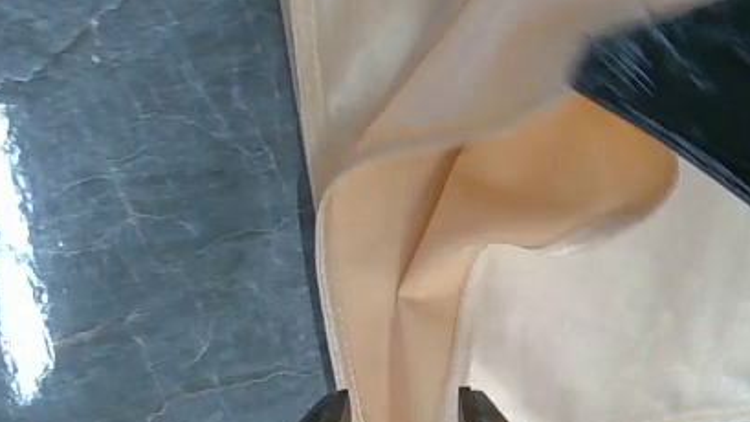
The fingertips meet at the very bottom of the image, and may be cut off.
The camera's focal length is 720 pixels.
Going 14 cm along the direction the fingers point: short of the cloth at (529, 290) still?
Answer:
no
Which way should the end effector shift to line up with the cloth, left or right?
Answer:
right
